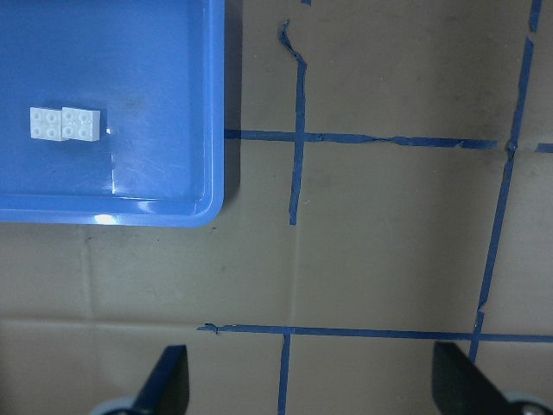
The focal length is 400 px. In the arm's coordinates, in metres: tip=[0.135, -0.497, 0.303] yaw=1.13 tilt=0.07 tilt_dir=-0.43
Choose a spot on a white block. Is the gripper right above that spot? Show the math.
White block: at (79, 123)
Spot straight below the gripper: (288, 208)
Error right in the picture ≈ -0.217 m
Error up in the picture ≈ 0.100 m
Picture right, in the arm's axes = (cos(yaw), sin(yaw)) = (cos(1.13), sin(1.13)) = (0.427, 0.904)
Picture up, in the arm's axes = (-sin(yaw), cos(yaw)) = (-0.904, 0.427)
Move = error right × picture right + error up × picture up = -0.217 × (0.427, 0.904) + 0.100 × (-0.904, 0.427) = (-0.183, -0.153) m
New position = tip + move = (0.135, -0.497) + (-0.183, -0.153) = (-0.048, -0.650) m
Length of the move = √((-0.183)² + (-0.153)²) = 0.239 m
Lined up (within 0.02 m)? 0.239 ≥ 0.02, so no
